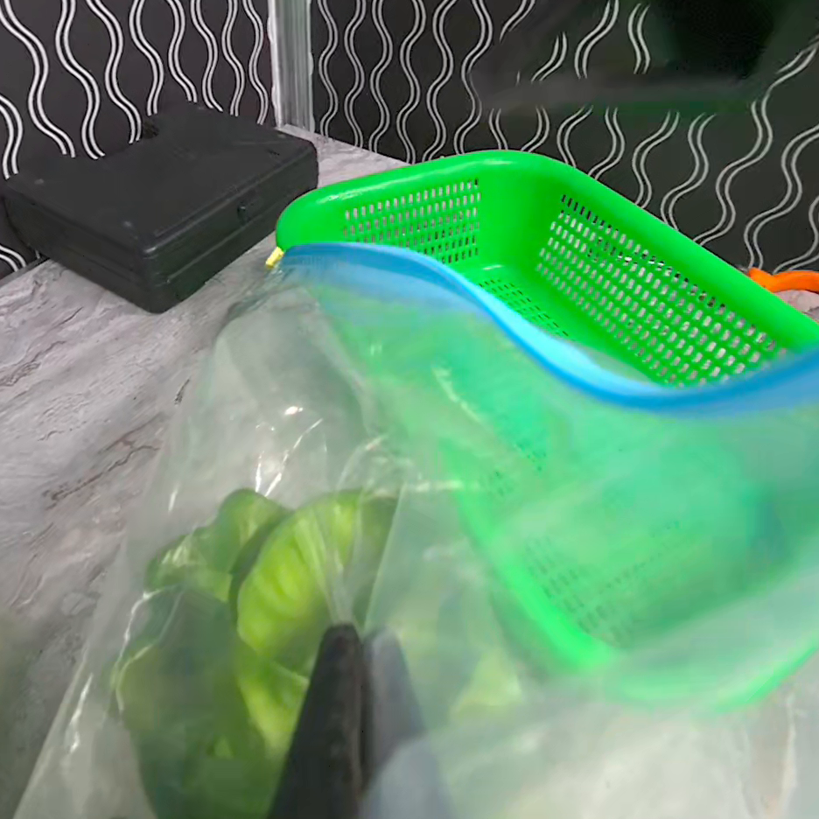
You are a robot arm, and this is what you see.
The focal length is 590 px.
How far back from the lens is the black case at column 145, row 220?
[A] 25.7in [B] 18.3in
B
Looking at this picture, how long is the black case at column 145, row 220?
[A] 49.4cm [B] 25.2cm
B
